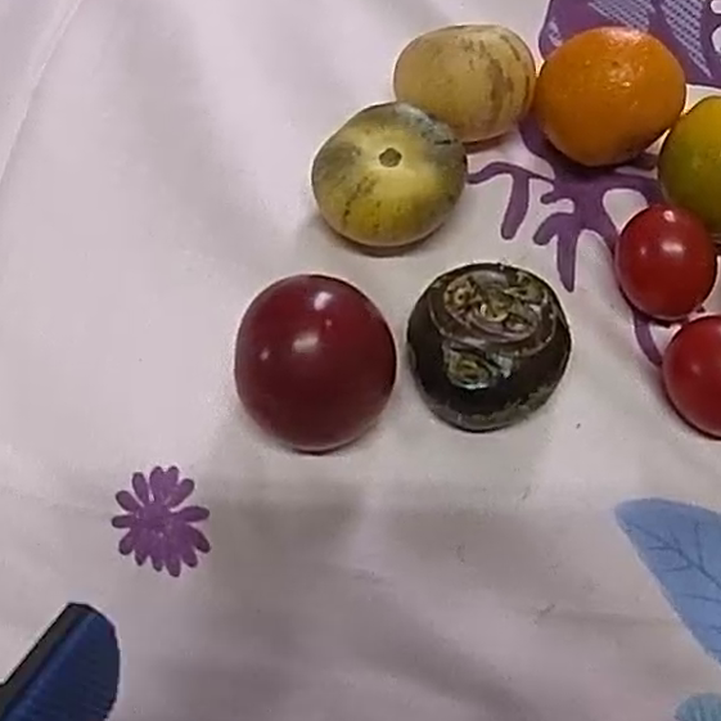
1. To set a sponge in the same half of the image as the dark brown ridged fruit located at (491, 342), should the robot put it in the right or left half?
Right
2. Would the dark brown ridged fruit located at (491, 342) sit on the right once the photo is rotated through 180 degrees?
No
